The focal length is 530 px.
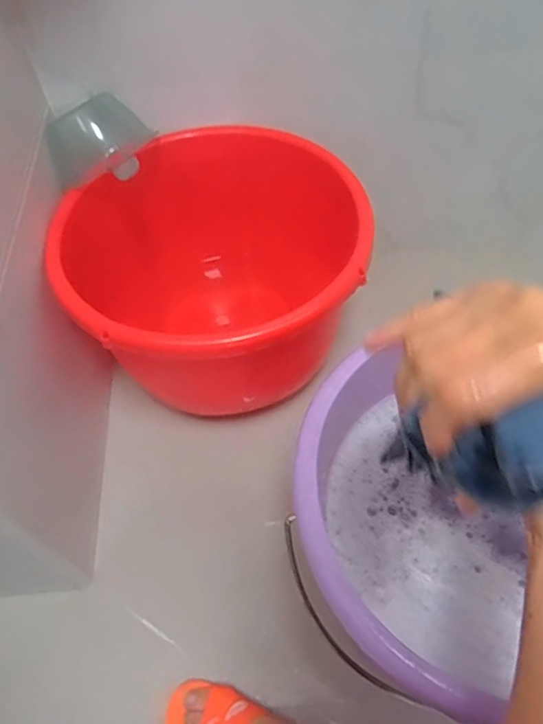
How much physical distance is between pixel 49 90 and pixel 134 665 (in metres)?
0.84

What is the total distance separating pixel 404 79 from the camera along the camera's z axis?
858 mm

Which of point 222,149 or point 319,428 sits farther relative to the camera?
point 222,149

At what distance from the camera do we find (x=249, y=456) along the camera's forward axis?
0.84m

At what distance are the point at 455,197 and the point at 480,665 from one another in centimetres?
82.8

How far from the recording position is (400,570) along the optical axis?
530 millimetres

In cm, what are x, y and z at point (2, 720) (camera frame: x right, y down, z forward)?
(-35.2, 47.0, 69.8)

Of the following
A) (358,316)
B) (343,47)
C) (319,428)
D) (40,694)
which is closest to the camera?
(319,428)

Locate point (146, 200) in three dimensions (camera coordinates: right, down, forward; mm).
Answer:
(-213, -276, 909)

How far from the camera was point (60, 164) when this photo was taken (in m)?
0.82

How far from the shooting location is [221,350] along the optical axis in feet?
2.12

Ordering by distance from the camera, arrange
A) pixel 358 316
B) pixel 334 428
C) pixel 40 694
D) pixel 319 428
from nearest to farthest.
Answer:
pixel 319 428
pixel 334 428
pixel 40 694
pixel 358 316

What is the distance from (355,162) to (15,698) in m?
1.00

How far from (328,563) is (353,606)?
0.04m

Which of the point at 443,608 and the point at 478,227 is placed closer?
the point at 443,608

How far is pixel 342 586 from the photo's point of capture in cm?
42.3

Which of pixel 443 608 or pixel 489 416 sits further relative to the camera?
pixel 443 608

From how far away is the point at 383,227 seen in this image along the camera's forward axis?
1.11m

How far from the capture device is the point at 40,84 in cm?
78.7

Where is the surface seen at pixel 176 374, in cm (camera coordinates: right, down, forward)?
(-14.4, 1.8, 80.8)

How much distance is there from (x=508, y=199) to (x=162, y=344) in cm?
76.6

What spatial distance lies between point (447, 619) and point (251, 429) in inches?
16.77

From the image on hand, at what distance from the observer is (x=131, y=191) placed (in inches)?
35.42
